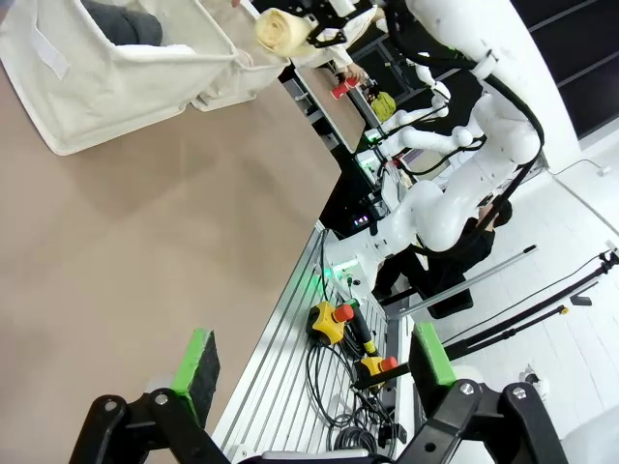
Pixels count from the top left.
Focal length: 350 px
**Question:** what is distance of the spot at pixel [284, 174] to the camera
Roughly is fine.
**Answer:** Its depth is about 74 centimetres.

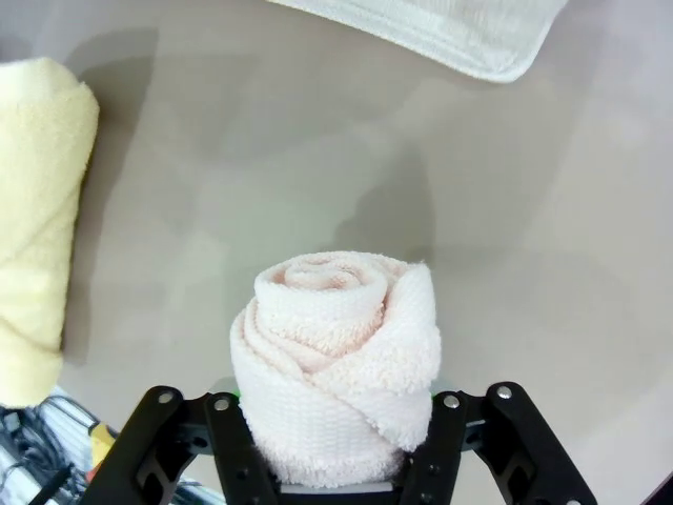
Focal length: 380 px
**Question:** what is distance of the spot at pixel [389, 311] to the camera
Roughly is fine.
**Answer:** Its depth is about 10 centimetres.

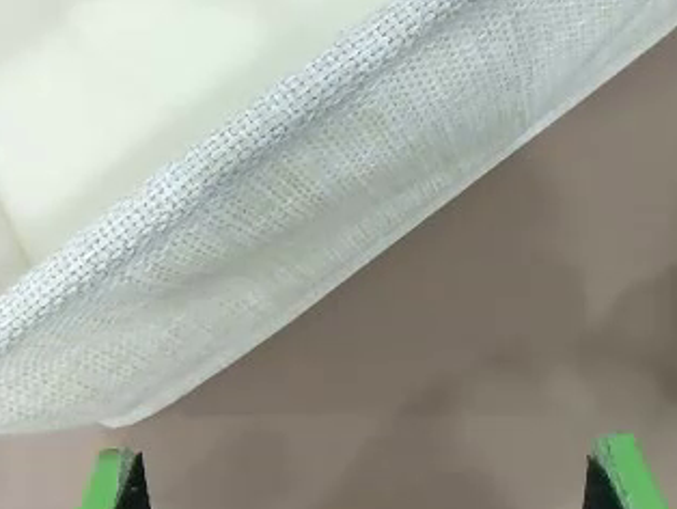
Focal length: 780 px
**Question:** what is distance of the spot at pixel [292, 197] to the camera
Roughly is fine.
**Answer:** Its depth is about 14 centimetres.

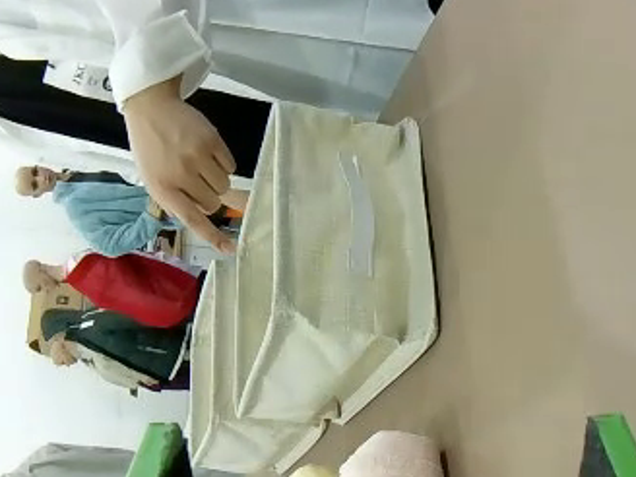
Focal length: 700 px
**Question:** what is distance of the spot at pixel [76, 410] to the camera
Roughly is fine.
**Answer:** Its depth is about 449 centimetres.

